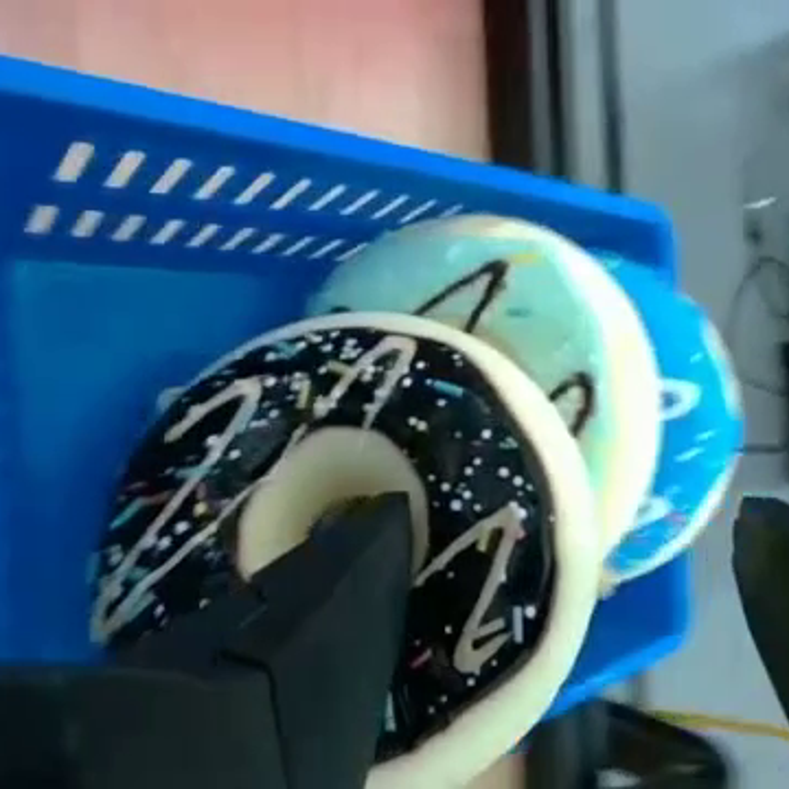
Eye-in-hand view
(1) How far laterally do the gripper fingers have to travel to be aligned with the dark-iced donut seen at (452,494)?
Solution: 0.7 inches to the left
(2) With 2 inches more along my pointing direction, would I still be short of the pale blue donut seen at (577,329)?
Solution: no
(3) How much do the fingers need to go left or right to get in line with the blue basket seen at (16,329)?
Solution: 4.0 inches to the left
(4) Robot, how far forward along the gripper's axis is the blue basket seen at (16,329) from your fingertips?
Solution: 1.3 inches
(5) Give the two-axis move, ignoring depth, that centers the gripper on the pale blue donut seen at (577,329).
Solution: 0.1 inches to the right / 0.9 inches up
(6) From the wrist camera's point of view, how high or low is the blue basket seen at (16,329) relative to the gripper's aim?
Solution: 0.8 inches up
